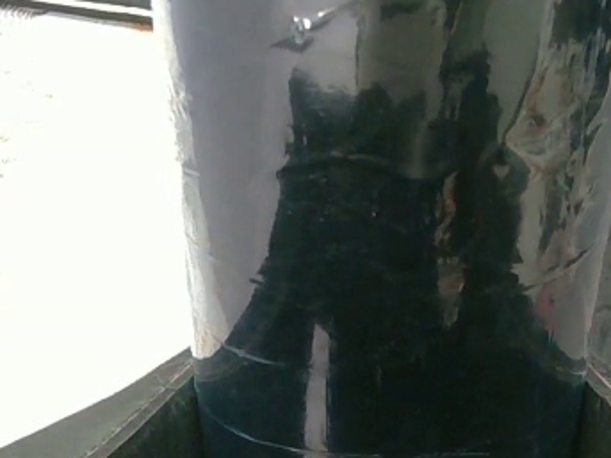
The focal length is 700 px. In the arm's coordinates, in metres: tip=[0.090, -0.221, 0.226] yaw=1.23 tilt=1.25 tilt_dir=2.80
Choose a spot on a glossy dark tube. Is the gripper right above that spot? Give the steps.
Glossy dark tube: pixel (399, 18)
Spot straight below the gripper: (392, 354)
Error right in the image ≈ 0.002 m
Error up in the image ≈ 0.010 m
Image right, in the arm's axes = (cos(yaw), sin(yaw)) = (cos(1.23), sin(1.23)) = (0.334, 0.942)
Image up, in the arm's axes = (-sin(yaw), cos(yaw)) = (-0.942, 0.334)
Move = error right × image right + error up × image up = 0.002 × (0.334, 0.942) + 0.010 × (-0.942, 0.334) = (-0.009, 0.005) m
New position = tip + move = (0.090, -0.221) + (-0.009, 0.005) = (0.081, -0.216) m
Length of the move = √((-0.009)² + 0.005²) = 0.010 m
Lined up (within 0.02 m)? 0.010 < 0.02, so yes
